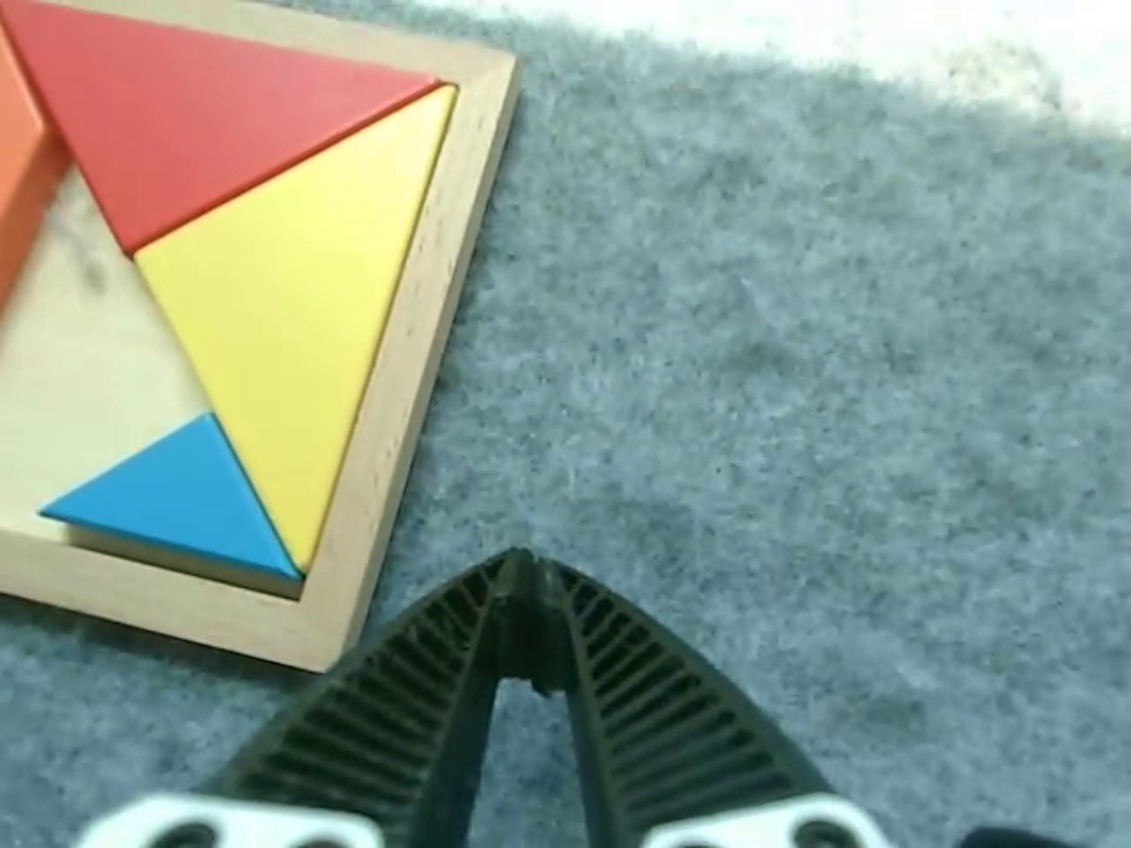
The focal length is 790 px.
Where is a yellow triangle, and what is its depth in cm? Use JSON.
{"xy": [273, 287], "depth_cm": 14.1}
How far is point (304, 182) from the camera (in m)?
0.145
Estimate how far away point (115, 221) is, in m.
0.143
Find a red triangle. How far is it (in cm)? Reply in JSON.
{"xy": [179, 119], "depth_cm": 14.7}
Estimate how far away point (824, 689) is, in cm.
13.4
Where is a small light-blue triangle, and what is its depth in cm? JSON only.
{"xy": [182, 495], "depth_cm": 13.3}
